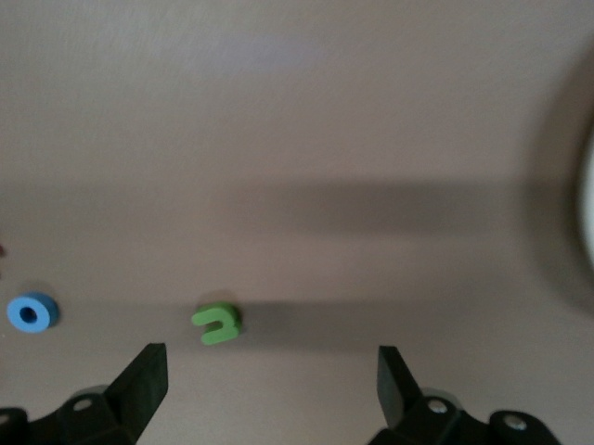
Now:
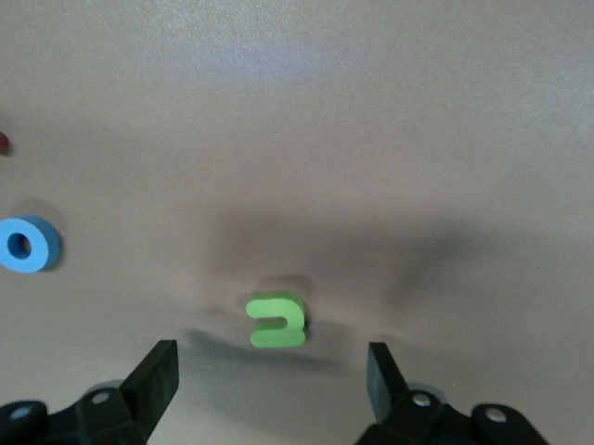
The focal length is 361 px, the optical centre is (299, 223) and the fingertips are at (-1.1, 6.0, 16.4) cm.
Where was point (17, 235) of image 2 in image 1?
[24, 308]
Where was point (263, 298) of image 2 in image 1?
[201, 311]
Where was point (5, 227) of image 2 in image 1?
[15, 305]
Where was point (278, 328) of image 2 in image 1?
[217, 328]
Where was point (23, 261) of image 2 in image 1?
[33, 325]
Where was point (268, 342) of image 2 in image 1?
[215, 339]
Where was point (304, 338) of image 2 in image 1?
[238, 332]
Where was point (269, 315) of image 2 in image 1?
[208, 321]
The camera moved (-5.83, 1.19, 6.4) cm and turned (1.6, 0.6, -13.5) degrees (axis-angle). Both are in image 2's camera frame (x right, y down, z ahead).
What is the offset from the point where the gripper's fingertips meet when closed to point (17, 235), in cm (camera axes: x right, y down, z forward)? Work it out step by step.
Same point in image 1: (24, 308)
Lens distortion: small
With the camera's turn undone = (24, 308) rotated by (-1.6, -0.6, 13.5) degrees = (3, 251)
Parallax in y = 251 - 235 = 16 px
Pixels from centre = 251 - 223 = 28 px
Depth = (focal length · move down - pixels from centre · move ahead) / parallax = (361 · 1.19 - 28 · 6.4) / 16 = (429.59 - 179.2) / 16 = 250.39 / 16 = 15.6 cm
Right of the camera ≈ -12.4 cm
Down from the camera ≈ 0.5 cm
Offset = (right, down, depth) - fingertips = (-12.4, 0.5, 15.6) - (-1.1, 6.0, 16.4) = (-11.3, -5.5, -0.8) cm
Would closing now pinch that exact spot? no
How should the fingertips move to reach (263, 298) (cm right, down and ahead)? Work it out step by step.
Same point in image 1: (201, 311)
Lens distortion: small
With the camera's turn undone = (201, 311) rotated by (-1.6, -0.6, 13.5) degrees = (177, 296)
Parallax in x = 177 - 263 = -86 px
Pixels from centre = 177 - 299 = -122 px
Depth = (focal length · move right - pixels from centre · move ahead) / parallax = (361 · (-5.83) - (-122) · 6.4) / (-86) = (-2104.63 - (-780.8)) / (-86) = -1323.83 / (-86) = 15.4 cm
Right of the camera = (x - centre x) · depth / focal length = (263 - 299) · 15.4 / 361 = -1.5 cm
Down from the camera = (y - centre y) · depth / focal length = (298 - 223) · 15.4 / 361 = 3.2 cm
Offset = (right, down, depth) - fingertips = (-1.5, 3.2, 15.4) - (-1.1, 6.0, 16.4) = (-0.4, -2.8, -1.0) cm
Would closing now pinch that exact spot? no
